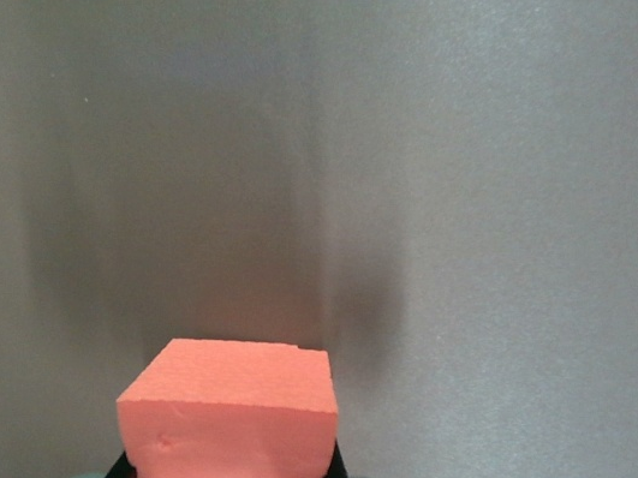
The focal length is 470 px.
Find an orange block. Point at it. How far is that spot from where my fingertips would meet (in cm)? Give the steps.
Where the fingertips would meet: pixel (236, 468), depth ≈ 16.4 cm
Orange block: pixel (228, 422), depth ≈ 12.2 cm
Ahead = object depth − fingertip depth = 12.2 − 16.4 = -4.2 cm
Right of the fingertips ≈ 0.1 cm
Down from the fingertips ≈ -2.8 cm
Total distance = √(ahead² + right² + down²) = √((-4.2)² + 0.1² + (-2.8)²) = 5.0 cm
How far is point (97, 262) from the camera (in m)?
0.19
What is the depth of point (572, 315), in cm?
15.4
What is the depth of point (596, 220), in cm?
14.9
